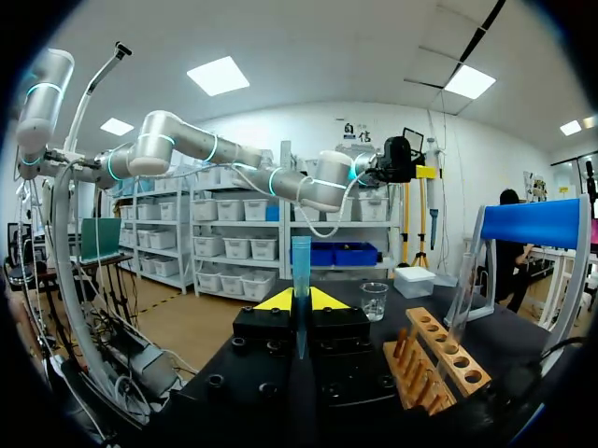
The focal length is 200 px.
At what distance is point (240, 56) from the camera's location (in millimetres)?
1429

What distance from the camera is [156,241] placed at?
223.9 cm

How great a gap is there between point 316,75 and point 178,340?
2985 millimetres

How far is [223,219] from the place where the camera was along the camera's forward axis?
208.4 centimetres

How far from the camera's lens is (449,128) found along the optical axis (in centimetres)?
214.5

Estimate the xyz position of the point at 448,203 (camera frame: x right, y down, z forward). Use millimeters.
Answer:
(2014, -210, 2177)

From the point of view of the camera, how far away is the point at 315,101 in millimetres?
2386

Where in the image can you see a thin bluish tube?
(302,267)

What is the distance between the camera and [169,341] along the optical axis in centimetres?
110.8

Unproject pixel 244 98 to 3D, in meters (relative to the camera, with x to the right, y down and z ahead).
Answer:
(-0.801, -1.646, 2.242)

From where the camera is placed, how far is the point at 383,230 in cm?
231.3

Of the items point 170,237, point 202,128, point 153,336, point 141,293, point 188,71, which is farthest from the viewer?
point 202,128

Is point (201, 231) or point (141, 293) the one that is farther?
point (201, 231)

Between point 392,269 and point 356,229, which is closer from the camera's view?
point 392,269

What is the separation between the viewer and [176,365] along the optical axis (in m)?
0.844

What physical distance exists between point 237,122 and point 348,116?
1596 mm

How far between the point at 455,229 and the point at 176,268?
13.508 ft

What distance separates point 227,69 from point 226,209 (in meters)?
1.598
